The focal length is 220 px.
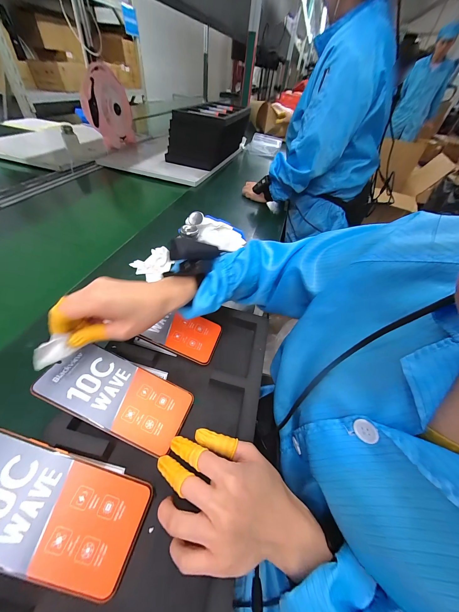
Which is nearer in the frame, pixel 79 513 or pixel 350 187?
pixel 79 513

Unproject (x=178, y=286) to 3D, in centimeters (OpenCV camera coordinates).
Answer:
(-6.6, -2.5, 28.5)

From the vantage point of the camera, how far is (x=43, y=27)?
1561 millimetres

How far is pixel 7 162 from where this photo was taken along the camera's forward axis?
0.835 metres

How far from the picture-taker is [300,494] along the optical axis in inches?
10.48

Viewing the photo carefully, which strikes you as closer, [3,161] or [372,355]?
[372,355]

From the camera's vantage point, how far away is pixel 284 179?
699 millimetres

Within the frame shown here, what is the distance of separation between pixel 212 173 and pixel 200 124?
0.163 meters

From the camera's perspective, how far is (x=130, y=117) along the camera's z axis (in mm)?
1025

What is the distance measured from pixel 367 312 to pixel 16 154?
4.726 feet

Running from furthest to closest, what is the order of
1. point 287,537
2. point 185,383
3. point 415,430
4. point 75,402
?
1. point 185,383
2. point 75,402
3. point 287,537
4. point 415,430

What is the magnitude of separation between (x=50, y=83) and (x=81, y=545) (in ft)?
8.558

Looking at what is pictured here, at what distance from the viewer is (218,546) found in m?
0.181

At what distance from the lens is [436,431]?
159mm

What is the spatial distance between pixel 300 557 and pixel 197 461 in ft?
0.387

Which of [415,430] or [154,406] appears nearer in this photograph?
[415,430]

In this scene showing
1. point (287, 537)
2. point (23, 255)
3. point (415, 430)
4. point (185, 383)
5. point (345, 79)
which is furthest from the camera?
point (23, 255)

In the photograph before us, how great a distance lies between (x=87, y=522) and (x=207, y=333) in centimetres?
23.7

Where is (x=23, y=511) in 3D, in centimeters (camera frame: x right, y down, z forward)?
(-17.7, 17.7, 19.1)

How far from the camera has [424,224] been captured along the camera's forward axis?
0.213 meters

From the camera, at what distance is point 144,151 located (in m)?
1.072

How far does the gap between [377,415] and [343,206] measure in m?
0.815

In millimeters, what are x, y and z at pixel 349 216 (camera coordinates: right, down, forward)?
(446, -334, 829)
